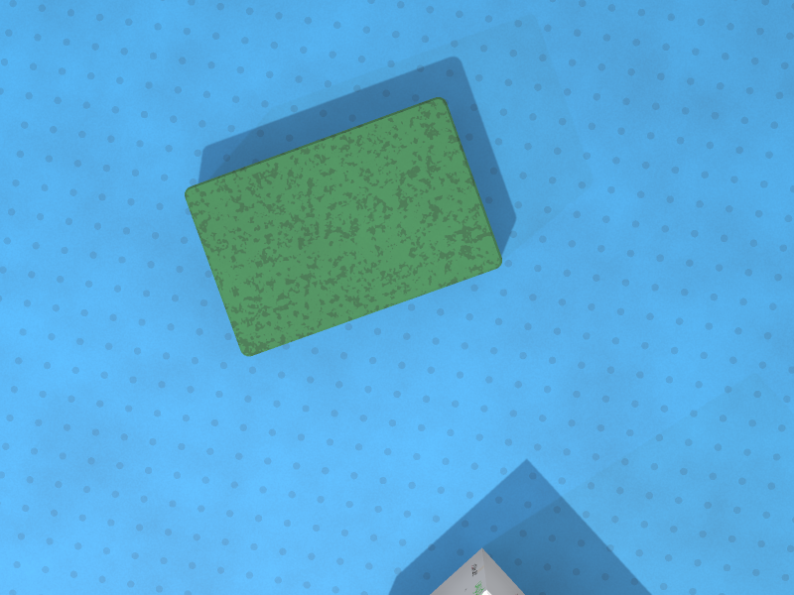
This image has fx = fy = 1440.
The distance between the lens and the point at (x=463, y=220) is 57.0 cm.
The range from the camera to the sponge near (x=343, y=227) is 57.2 cm.
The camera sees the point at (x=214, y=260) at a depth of 57.4 cm.
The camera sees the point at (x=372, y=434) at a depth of 60.3 cm.
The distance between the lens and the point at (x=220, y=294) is 57.5 cm.
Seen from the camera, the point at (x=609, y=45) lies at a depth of 59.2 cm.
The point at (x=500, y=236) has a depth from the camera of 59.7 cm.
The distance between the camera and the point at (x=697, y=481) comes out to 59.9 cm.
